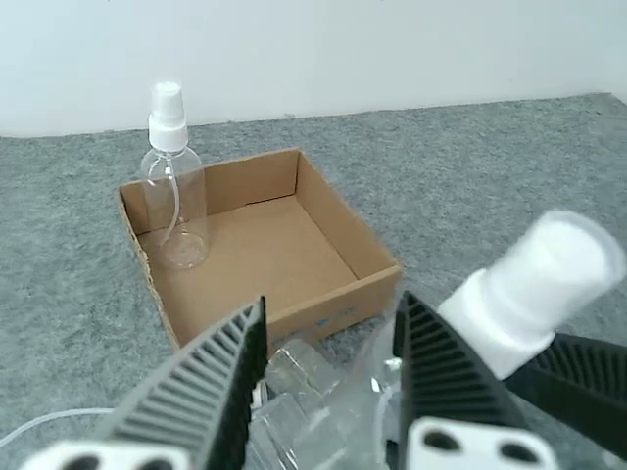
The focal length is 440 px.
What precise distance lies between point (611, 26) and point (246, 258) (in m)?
0.728

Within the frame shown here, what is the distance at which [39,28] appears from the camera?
46.7 cm

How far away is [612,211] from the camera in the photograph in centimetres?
56.4

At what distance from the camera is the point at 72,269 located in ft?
1.307

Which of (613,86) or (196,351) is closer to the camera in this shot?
(196,351)

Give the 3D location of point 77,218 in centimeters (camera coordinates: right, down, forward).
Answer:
(-23.1, -1.9, 43.4)

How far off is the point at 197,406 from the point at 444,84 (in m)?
0.712

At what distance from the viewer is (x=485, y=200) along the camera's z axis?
1.802 ft

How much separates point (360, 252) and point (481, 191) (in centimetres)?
22.4

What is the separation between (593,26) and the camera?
0.715 m

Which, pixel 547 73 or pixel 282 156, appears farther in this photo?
pixel 547 73

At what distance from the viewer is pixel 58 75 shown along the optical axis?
50.7cm

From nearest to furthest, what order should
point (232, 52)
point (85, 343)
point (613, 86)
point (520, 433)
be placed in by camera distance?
1. point (520, 433)
2. point (85, 343)
3. point (232, 52)
4. point (613, 86)

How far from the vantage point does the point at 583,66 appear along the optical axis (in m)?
0.771

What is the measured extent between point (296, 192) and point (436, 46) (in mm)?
333

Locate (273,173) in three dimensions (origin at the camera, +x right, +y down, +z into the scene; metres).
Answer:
(-0.044, -0.070, 0.483)

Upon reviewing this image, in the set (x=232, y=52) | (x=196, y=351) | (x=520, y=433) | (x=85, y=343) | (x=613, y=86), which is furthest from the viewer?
(x=613, y=86)

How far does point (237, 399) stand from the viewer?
0.095 m

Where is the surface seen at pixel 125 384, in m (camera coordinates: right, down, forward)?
(-0.144, 0.111, 0.339)

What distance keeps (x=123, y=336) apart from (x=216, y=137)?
29.6 cm

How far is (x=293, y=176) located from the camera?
494 millimetres

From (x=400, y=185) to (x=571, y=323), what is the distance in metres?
0.242

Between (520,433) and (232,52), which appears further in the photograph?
(232,52)
